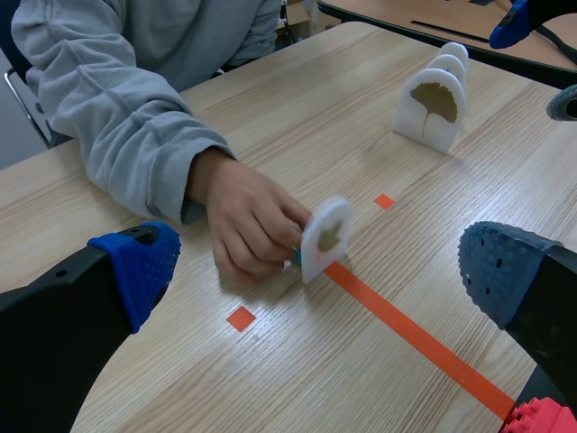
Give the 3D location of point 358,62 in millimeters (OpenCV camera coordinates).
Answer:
(124, -301, 657)

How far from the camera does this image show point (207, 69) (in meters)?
0.635

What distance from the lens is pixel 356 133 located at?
1.685 feet

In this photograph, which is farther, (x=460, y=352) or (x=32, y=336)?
(x=460, y=352)

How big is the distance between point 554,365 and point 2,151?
1.209 meters

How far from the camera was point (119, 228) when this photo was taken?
1.314 ft

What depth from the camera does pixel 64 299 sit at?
0.231 feet

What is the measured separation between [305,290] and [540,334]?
0.271 metres

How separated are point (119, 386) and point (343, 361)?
0.613 feet

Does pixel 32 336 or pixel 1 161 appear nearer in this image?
pixel 32 336

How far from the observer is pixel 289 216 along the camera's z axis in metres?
0.347

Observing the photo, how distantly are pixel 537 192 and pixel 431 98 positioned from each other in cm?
17.5

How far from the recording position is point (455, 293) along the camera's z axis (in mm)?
341

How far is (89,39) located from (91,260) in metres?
0.449

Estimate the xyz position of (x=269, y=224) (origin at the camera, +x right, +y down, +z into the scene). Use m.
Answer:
(-0.021, 0.000, 0.323)

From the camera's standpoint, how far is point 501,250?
90 mm

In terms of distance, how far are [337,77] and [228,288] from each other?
0.446 meters

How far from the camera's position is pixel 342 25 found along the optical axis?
2.524 ft

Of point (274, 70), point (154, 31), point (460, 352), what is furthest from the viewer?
point (274, 70)

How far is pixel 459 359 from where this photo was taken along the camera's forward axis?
0.299m

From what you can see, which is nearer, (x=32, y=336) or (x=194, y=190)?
(x=32, y=336)

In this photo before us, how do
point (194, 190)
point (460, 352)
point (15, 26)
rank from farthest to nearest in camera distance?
point (15, 26) > point (194, 190) > point (460, 352)

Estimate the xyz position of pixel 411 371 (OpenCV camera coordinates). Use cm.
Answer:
(10.0, 12.3, 29.4)
